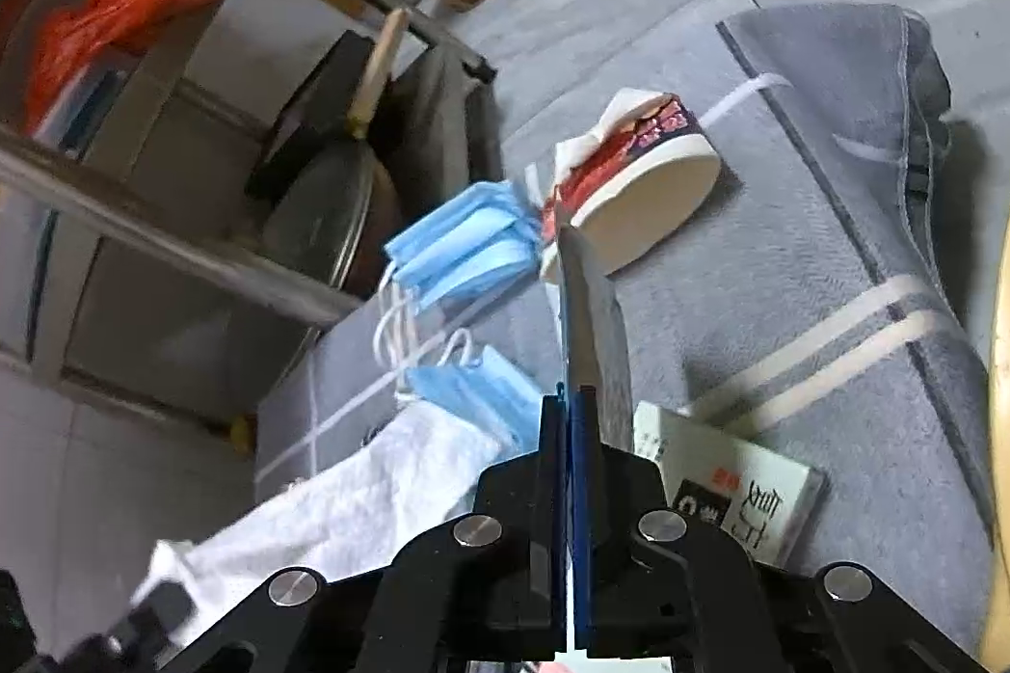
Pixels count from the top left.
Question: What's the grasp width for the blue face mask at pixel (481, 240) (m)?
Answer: Around 0.050 metres

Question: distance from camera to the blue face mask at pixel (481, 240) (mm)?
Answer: Around 299 millimetres

